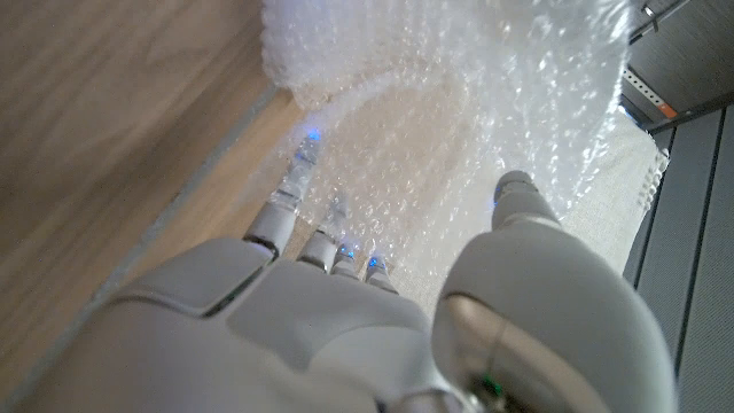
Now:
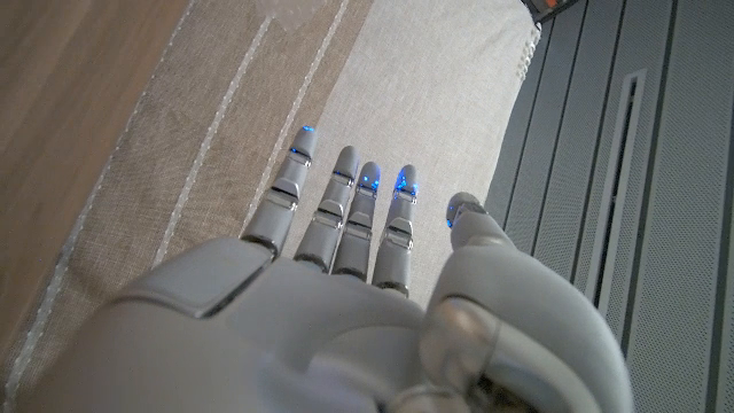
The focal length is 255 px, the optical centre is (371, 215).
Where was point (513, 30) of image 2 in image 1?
[631, 157]
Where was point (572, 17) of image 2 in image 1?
[702, 131]
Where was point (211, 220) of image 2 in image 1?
hidden
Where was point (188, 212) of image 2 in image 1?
hidden
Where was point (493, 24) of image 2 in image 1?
[606, 151]
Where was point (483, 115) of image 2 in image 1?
[594, 247]
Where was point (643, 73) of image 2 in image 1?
out of view
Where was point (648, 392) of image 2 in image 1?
out of view
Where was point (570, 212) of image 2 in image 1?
out of view
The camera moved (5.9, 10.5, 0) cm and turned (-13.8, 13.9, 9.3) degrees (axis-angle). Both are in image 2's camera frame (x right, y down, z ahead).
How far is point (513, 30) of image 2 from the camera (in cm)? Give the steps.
Same point in image 1: (631, 157)
Lens distortion: small, but non-square pixels can throw off triangulation
Depth ≈ 85.0 cm
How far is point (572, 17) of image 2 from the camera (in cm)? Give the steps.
Same point in image 1: (702, 131)
Lens distortion: small, but non-square pixels can throw off triangulation
Depth ≈ 162.3 cm
